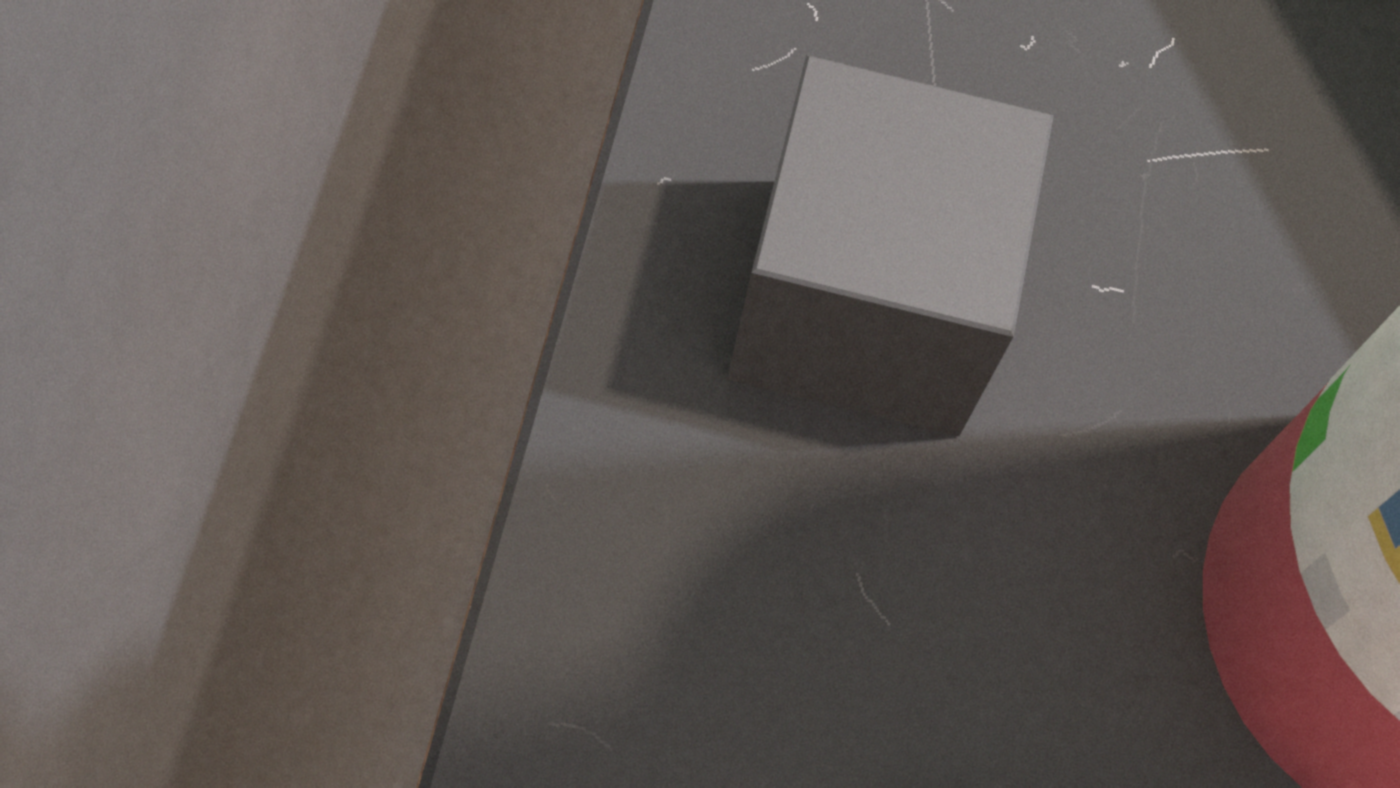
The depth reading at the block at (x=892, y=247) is 29 centimeters.
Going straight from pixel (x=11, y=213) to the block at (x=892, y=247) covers 13 centimeters.
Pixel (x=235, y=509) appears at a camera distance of 43 centimeters.
